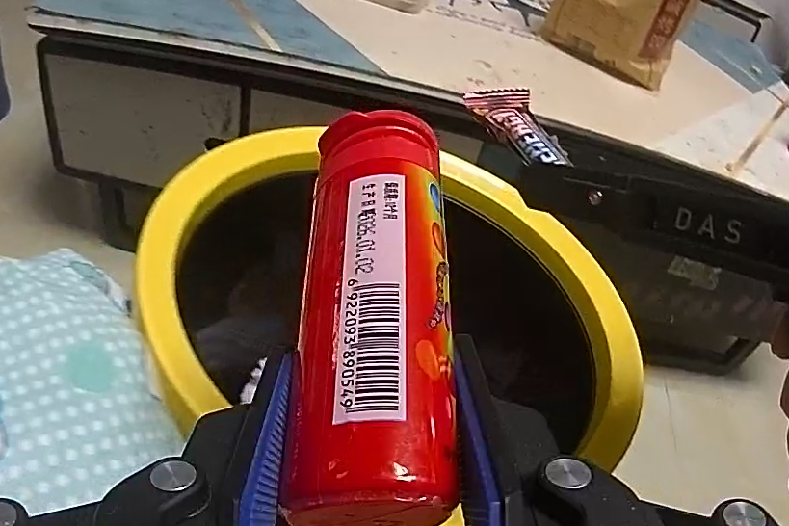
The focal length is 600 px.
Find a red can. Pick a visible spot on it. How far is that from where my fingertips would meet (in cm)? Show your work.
Where the fingertips would meet: pixel (361, 379), depth ~ 13.1 cm
Red can: pixel (371, 464), depth ~ 8.7 cm
Ahead = object depth - fingertip depth = 8.7 - 13.1 = -4.4 cm
Right of the fingertips ~ 0.2 cm
Down from the fingertips ~ 0.2 cm
Straight-line distance = sqrt(ahead**2 + right**2 + down**2) = sqrt((-4.4)**2 + 0.2**2 + 0.2**2) = 4.4 cm
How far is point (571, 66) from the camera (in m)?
0.754
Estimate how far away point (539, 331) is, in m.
0.369
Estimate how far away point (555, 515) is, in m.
0.071
